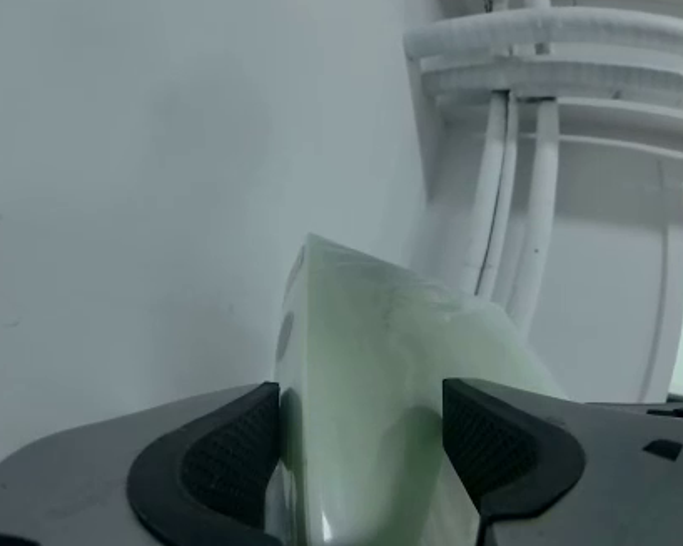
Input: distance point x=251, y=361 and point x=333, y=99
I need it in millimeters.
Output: ~663 millimeters.
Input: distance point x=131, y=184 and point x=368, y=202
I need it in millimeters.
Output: ~612 millimeters.
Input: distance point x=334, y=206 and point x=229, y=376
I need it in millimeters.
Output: ~481 millimeters.
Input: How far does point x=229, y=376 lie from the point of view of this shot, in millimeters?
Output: ~501 millimeters.
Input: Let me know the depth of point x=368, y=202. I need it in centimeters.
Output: ~76.0 centimeters.
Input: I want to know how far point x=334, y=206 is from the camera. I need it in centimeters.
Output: ~65.0 centimeters.
